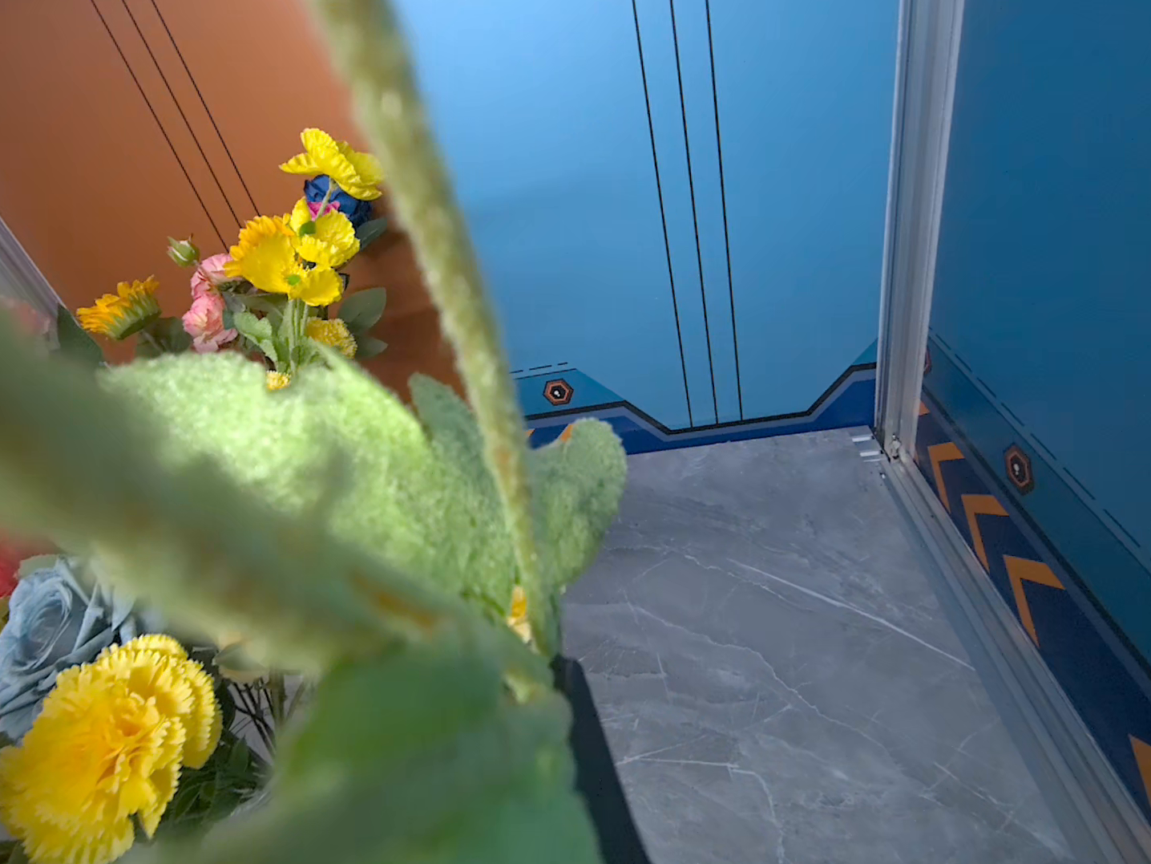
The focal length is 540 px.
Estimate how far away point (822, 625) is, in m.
0.546
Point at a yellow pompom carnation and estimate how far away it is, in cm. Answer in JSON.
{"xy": [107, 744], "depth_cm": 22.6}
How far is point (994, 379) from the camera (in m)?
0.504
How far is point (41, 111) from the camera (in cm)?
69.9
